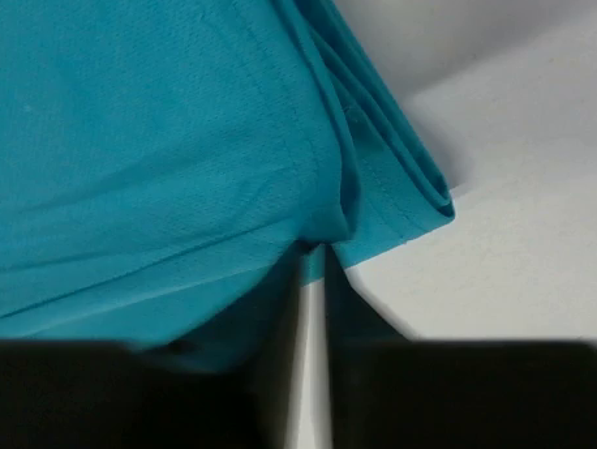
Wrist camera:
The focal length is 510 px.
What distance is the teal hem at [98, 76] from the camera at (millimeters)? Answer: I'd say 169 millimeters.
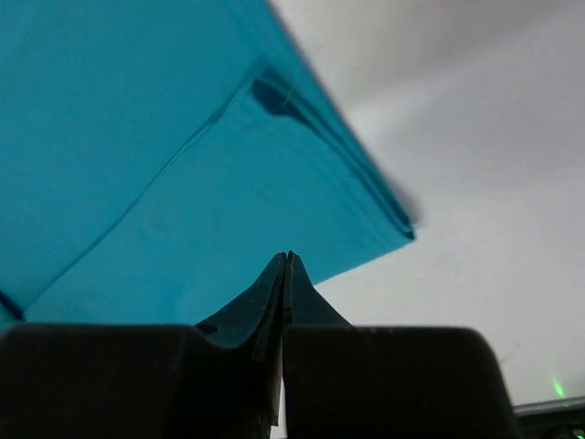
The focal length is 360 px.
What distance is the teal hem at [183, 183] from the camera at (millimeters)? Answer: I'd say 236 millimeters.
